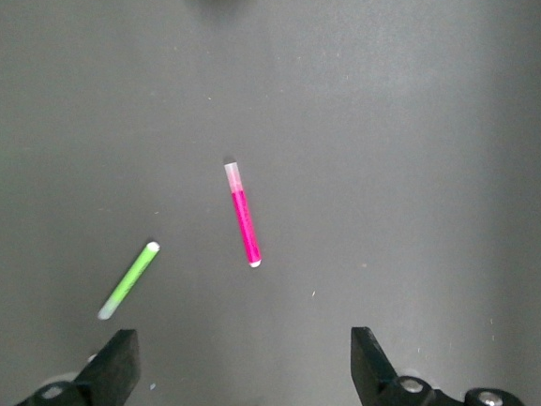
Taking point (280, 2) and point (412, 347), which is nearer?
point (280, 2)

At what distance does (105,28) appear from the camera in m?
0.440

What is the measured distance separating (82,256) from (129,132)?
0.183 m

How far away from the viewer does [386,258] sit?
17.67 inches

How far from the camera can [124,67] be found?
1.458 feet

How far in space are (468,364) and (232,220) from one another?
1.171ft

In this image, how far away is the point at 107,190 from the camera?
471 mm

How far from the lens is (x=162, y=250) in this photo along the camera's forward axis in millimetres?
477

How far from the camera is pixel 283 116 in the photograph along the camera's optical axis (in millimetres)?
435

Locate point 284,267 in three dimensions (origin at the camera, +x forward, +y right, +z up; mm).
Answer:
(464, 18, -83)

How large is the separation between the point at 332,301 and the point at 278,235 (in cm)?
11.1

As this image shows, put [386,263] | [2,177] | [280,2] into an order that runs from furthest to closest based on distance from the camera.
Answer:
[2,177]
[386,263]
[280,2]

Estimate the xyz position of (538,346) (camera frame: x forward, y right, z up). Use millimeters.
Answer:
(447, 336, -180)

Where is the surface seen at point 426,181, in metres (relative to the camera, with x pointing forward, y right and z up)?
(0.430, 0.184, 0.025)

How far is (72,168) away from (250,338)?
324 millimetres

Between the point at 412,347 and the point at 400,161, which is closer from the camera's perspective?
the point at 400,161

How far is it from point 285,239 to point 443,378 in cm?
27.8

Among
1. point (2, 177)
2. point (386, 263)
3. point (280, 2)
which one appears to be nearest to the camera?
point (280, 2)

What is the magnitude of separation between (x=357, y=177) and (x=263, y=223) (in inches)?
5.02

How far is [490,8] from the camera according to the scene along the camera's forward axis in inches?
15.62

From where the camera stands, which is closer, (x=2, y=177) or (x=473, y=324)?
(x=473, y=324)

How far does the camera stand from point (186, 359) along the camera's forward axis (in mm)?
499

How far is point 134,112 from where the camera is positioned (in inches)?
17.79
